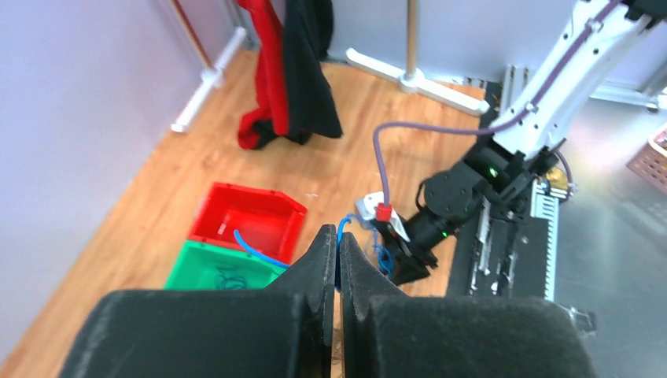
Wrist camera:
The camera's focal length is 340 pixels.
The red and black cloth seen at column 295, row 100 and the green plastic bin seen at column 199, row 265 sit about 35.4cm from each other.
